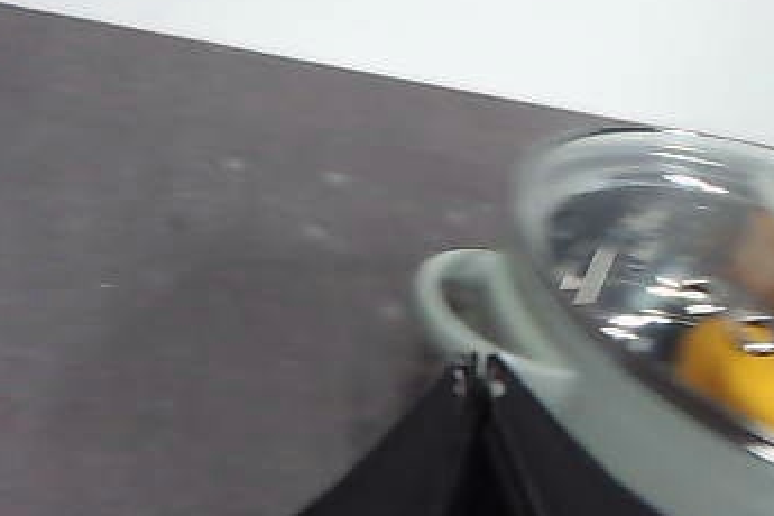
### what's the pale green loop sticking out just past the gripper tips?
a pot handle

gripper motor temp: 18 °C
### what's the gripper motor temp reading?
The gripper motor is reading 18 °C.

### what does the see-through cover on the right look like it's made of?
It looks like clear glass.

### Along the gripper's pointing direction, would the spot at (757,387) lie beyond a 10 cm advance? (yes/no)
Yes

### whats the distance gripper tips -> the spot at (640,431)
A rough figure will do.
18 cm

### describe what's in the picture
A black gripper is next to the handle of a pale green pot with a clear lid and something yellow showing through it, on a grey-brown surface against a white background.

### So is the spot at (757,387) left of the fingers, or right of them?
Right

